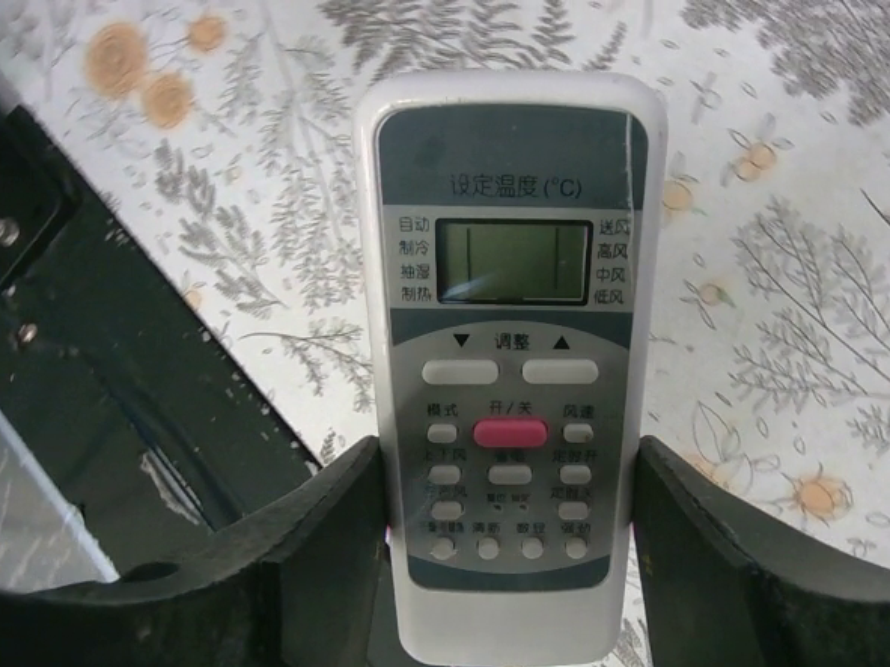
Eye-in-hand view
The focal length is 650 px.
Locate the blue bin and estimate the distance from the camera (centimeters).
not found
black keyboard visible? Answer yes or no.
no
